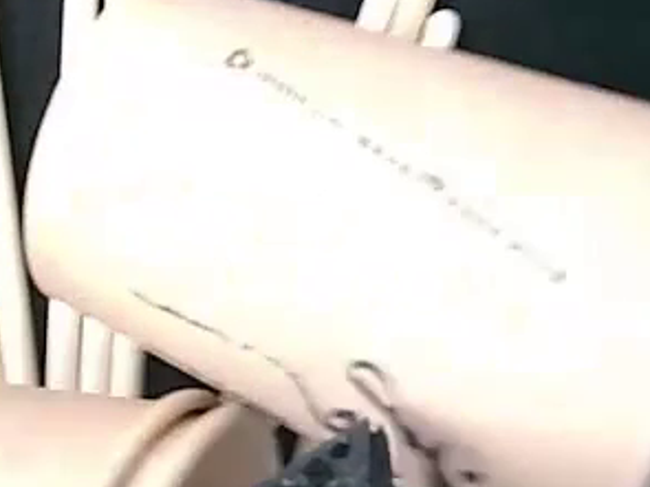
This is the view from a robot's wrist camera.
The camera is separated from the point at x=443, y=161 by 5.3 inches.
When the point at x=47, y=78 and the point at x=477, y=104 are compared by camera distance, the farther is the point at x=47, y=78.
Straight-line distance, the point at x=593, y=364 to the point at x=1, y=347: 4.6 inches.
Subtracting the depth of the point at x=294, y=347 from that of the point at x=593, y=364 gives -0.8 inches.
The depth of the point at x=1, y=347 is 7.6 inches.
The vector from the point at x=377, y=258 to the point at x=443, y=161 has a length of 0.6 inches.
